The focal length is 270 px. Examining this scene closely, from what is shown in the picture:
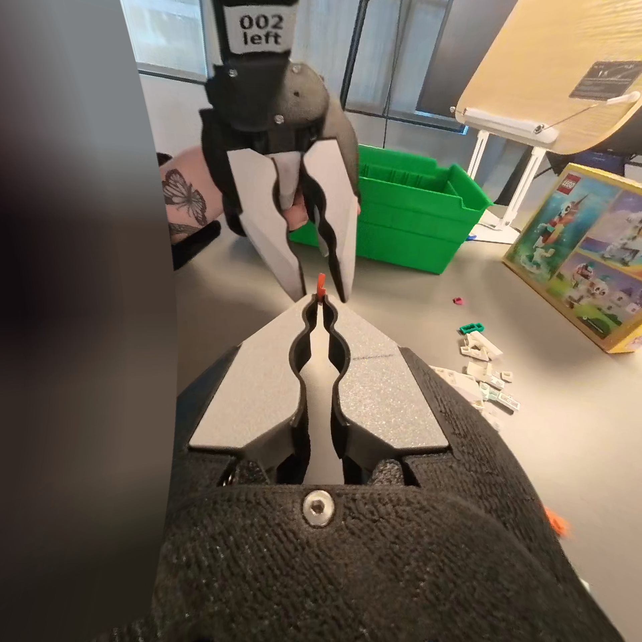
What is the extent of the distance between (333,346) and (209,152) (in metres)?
0.137

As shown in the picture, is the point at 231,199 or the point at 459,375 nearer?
the point at 231,199

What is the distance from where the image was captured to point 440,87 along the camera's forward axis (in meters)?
1.140

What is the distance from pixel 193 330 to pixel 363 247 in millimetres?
239

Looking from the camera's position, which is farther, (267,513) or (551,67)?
(551,67)

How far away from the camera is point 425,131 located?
2429 millimetres

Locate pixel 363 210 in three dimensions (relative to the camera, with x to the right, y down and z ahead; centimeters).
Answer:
(5.2, -13.4, 32.7)

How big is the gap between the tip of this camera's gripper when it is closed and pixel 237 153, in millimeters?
97

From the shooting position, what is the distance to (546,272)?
36.1cm

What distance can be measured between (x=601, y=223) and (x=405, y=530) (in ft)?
1.381

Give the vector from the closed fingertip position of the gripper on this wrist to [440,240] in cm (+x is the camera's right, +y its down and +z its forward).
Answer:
(15.0, -8.7, 18.2)

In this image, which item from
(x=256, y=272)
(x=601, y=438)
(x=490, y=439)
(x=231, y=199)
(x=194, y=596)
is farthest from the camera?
(x=256, y=272)

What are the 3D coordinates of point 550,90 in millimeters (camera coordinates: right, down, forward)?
(343, -345, 403)

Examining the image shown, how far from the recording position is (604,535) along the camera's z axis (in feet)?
0.534

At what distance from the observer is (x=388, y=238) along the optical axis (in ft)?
1.144

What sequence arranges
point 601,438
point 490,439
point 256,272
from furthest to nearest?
point 256,272, point 601,438, point 490,439

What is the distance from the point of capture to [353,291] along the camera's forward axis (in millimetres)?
316

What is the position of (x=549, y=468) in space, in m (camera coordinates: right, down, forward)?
(0.160, 0.104, 0.189)

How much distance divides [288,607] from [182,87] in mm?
3253

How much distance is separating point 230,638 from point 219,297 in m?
0.261

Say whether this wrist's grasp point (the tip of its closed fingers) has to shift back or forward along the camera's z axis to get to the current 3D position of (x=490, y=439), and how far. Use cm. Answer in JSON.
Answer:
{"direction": "back", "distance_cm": 8.7}

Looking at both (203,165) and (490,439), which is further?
(203,165)

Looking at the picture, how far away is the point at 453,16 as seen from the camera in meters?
1.008

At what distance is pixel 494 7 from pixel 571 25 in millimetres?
964

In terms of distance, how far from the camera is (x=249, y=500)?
0.168ft

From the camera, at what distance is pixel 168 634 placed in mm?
37

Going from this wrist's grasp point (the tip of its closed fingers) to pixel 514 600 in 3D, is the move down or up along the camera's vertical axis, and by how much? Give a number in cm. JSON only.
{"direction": "down", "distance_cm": 5.5}
